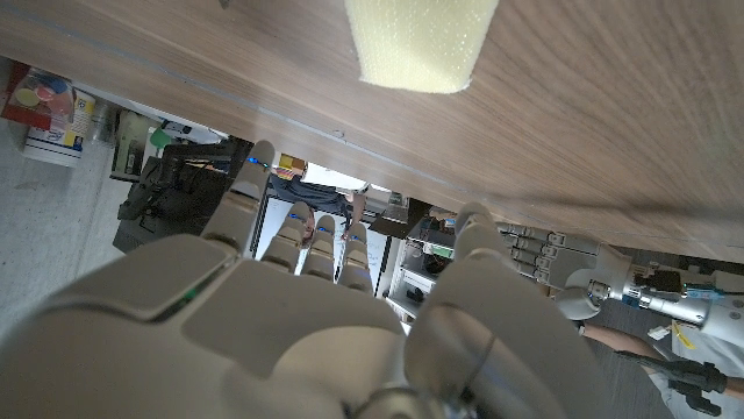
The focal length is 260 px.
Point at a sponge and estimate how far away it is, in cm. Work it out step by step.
Pixel: (419, 45)
Opposite edges: (355, 47), (481, 47)
Size in pixels = 481 - 355 = 126 px
Physical size ≈ 7.1 cm
Distance from the camera = focal length * physical size / size in pixels = 260 * 7.1 / 126 = 14.7 cm
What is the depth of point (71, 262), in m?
1.14
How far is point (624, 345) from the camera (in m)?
1.09
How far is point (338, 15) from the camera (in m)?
0.16
